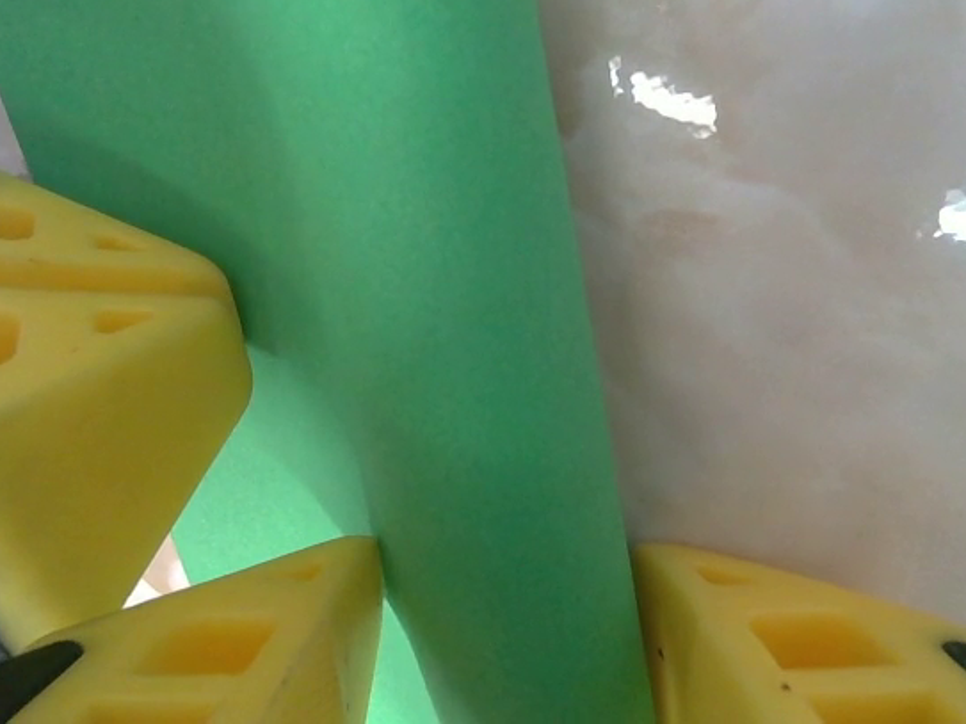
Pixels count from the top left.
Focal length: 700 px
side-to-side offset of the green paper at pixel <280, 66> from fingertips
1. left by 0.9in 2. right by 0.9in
1.
